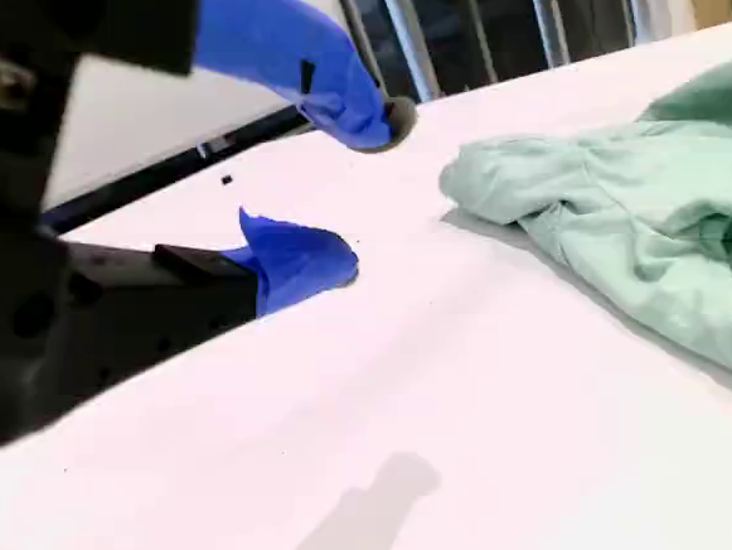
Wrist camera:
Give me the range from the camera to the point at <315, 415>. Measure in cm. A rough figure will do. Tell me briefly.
The point at <315, 415> lies at roughly 17cm from the camera.
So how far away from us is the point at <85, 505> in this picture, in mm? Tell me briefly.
The point at <85, 505> sits 180mm from the camera.
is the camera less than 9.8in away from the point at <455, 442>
Yes
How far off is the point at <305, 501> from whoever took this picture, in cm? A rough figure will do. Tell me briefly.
Measured from the camera, the point at <305, 501> is 14cm away.
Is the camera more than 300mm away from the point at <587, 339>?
No
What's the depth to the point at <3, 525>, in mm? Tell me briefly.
In this image, the depth of the point at <3, 525> is roughly 189mm.
